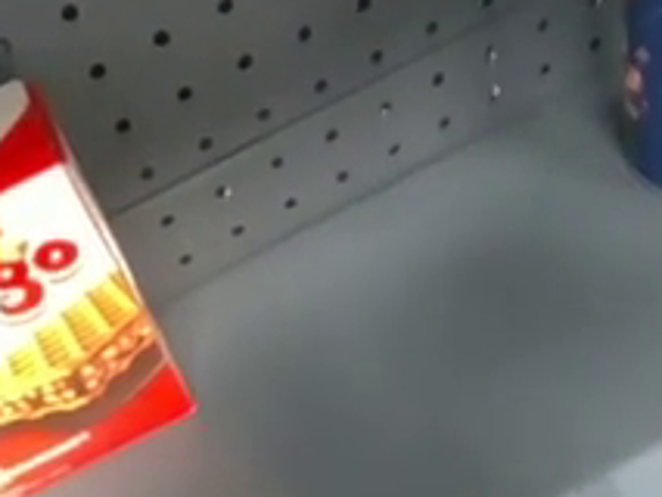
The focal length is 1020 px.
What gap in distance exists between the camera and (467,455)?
0.356m

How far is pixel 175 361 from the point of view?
1.320ft

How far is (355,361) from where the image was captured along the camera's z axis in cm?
38.8

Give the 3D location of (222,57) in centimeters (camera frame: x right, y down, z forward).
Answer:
(-4.0, -6.8, 36.7)

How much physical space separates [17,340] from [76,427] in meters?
0.051

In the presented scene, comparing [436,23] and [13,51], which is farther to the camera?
[436,23]

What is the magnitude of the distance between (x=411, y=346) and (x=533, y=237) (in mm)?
67

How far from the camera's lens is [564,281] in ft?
1.303

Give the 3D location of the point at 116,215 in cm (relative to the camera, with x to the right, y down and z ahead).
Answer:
(-8.3, -1.3, 38.9)

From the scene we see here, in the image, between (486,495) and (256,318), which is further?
(256,318)

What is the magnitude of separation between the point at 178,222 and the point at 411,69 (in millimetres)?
109

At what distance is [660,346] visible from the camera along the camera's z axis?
372 mm

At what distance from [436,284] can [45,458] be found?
163mm

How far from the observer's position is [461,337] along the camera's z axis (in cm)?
38.8

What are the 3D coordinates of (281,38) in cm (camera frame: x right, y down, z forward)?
(-1.9, -7.6, 37.3)

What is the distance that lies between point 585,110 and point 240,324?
6.83 inches

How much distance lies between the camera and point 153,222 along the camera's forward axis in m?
0.398

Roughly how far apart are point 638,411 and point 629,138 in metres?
0.113

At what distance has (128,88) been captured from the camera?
1.170 feet

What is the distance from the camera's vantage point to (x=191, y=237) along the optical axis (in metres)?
0.412
